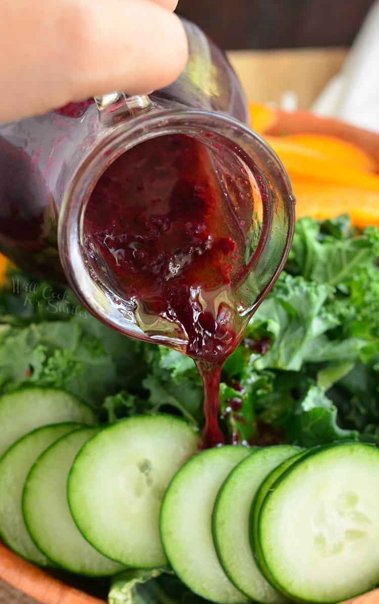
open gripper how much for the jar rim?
60 millimeters.

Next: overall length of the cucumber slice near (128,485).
46 millimeters.

